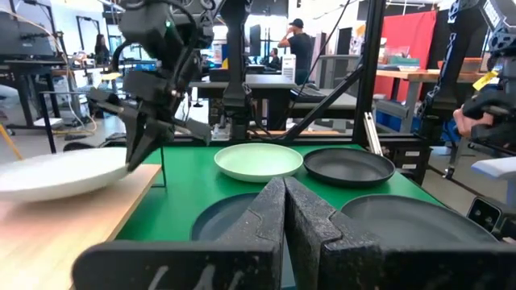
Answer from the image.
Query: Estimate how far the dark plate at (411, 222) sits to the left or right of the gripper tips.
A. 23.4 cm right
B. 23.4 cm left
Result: A
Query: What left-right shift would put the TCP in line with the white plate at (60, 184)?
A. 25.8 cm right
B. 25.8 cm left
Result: B
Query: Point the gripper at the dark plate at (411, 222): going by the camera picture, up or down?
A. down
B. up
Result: A
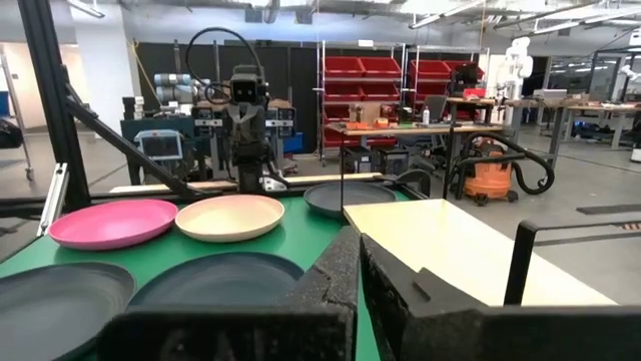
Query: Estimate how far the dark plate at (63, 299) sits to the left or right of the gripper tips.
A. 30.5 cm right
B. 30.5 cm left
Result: B
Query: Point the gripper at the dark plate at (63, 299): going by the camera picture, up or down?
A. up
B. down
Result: B
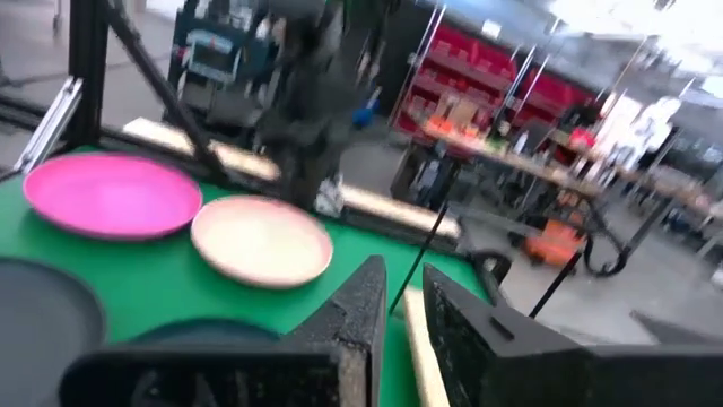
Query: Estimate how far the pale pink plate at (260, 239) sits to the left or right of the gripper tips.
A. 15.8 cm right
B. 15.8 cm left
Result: B
